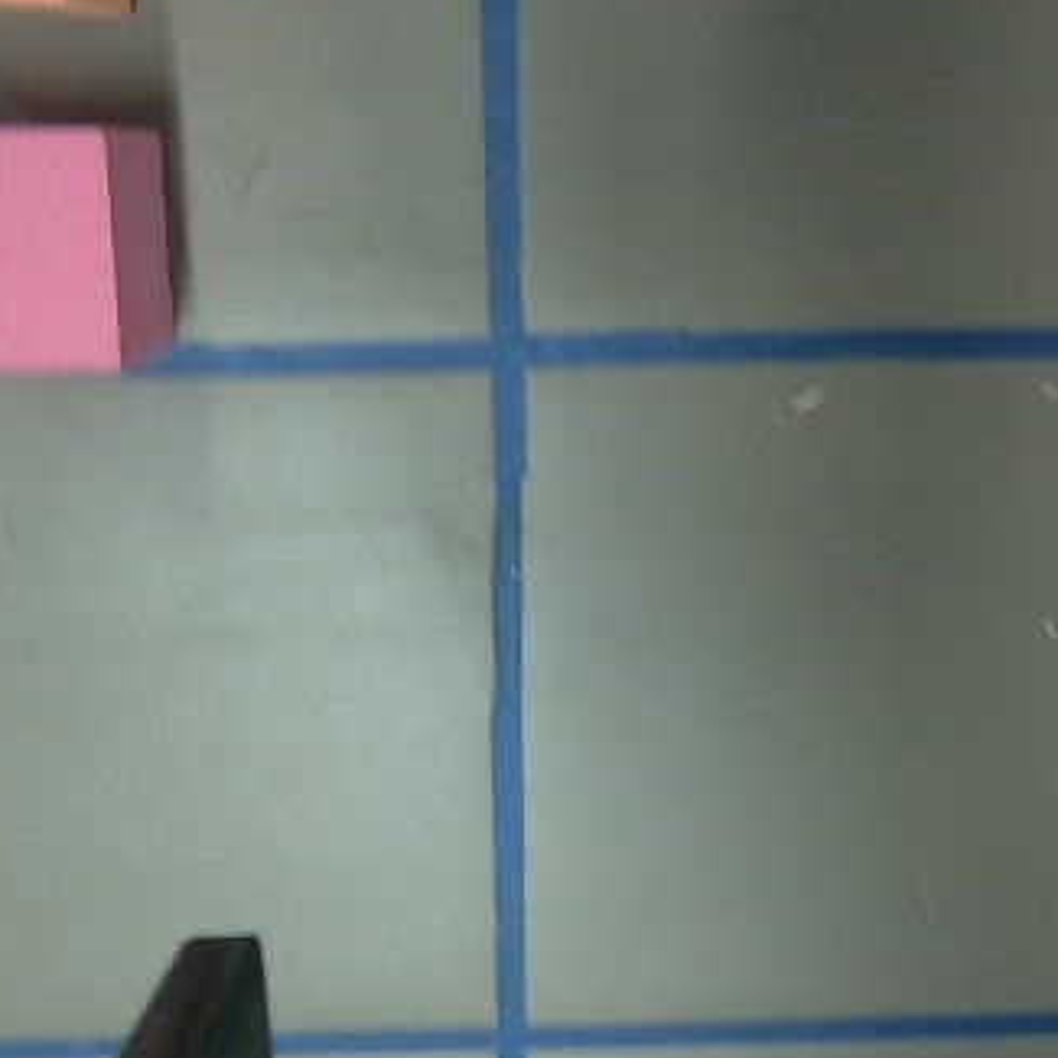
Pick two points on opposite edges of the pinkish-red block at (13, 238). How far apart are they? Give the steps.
Physical span ~ 5.7 cm
Opposite edges: (13, 128), (13, 372)
Span in the image = 372 - 128 = 244 px
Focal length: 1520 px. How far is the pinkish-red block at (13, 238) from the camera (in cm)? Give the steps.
Depth = focal length * physical span / span in the image = 1520 * 5.7 / 244 = 35.5 cm
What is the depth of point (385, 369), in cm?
43.5
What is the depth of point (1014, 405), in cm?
45.0
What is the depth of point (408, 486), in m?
0.446
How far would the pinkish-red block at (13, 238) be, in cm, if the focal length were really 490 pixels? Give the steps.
Depth = focal length * physical span / span in the image = 490 * 5.7 / 244 = 11.4 cm
